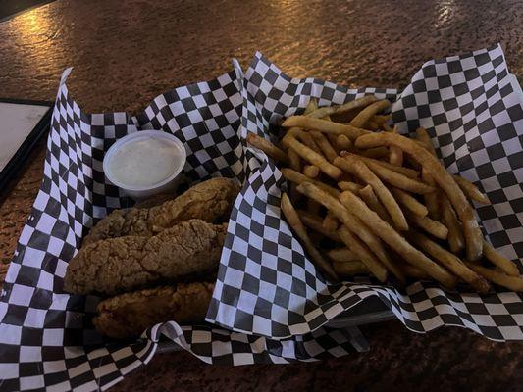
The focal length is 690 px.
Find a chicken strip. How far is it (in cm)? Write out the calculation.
Position in the image: (146, 259)
Opposite edges: (64, 280), (223, 241)
Span in pixels = sqrt((223 - 64)^2 + (280 - 241)^2) = 164 px
True span ≈ 11.4 cm
Depth = focal length * true span / span in pixels = 690 * 11.4 / 164 = 48.0 cm
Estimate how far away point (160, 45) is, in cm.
73.8
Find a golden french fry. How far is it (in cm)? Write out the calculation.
Position in the image: (440, 180)
Opposite edges: (387, 132), (482, 252)
Span in pixels = sqrt((482 - 387)^2 + (252 - 132)^2) = 153 px
True span ≈ 10.8 cm
Depth = focal length * true span / span in pixels = 690 * 10.8 / 153 = 48.7 cm
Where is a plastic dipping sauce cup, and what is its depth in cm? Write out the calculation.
Position in the image: (145, 163)
Opposite edges: (104, 171), (185, 156)
Span in pixels = sqrt((185 - 104)^2 + (171 - 156)^2) = 82 px
True span ≈ 6.9 cm
Depth = focal length * true span / span in pixels = 690 * 6.9 / 82 = 58.1 cm
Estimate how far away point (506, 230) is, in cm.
50.8
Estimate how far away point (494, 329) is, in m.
0.442
